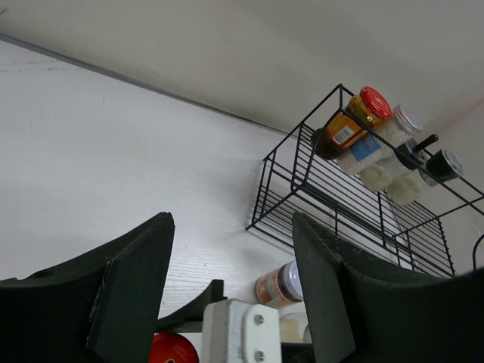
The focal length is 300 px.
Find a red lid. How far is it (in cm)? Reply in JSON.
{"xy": [373, 100], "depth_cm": 46.6}
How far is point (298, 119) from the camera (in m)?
0.785
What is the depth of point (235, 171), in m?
0.622
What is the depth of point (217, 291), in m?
0.241
